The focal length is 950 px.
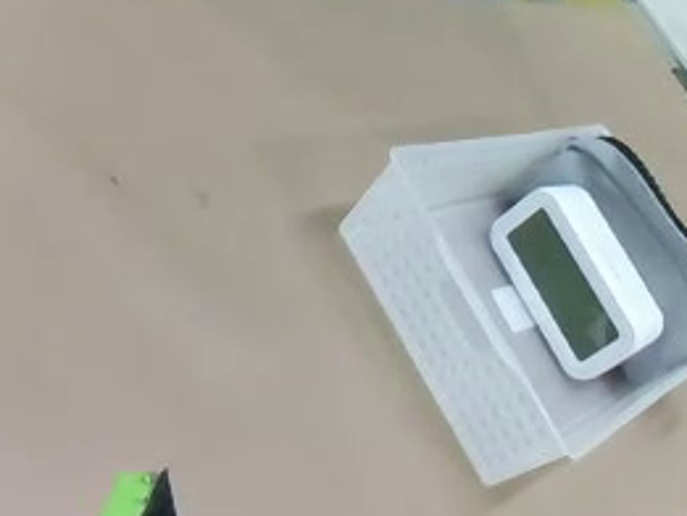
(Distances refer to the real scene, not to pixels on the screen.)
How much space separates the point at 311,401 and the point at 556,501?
19.1 centimetres

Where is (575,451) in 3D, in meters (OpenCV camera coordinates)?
(0.131, 0.111, 0.526)

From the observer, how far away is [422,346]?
588 millimetres

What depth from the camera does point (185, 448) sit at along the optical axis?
464 mm

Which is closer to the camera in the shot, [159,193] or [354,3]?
[159,193]

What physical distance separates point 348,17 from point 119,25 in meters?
0.232

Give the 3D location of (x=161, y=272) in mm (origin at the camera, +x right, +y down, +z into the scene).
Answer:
(-99, 8, 514)

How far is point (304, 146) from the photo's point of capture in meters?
0.643

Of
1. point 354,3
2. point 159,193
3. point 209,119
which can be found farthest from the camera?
point 354,3

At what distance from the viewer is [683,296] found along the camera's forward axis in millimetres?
689

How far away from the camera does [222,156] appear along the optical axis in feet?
1.940

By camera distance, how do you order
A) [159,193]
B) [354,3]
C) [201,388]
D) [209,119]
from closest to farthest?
[201,388] → [159,193] → [209,119] → [354,3]

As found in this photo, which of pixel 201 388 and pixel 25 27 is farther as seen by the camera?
pixel 25 27

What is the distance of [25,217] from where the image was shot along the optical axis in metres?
0.478

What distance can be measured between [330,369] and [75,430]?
0.550ft

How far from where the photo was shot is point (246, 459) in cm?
48.2

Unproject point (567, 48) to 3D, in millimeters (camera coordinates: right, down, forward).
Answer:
(242, -225, 997)

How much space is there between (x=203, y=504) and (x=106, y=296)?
118 millimetres

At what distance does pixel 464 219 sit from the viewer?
70.6 cm

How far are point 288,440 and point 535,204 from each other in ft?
0.917

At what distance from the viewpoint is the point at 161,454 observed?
0.454 metres

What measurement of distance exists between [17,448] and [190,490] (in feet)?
0.291
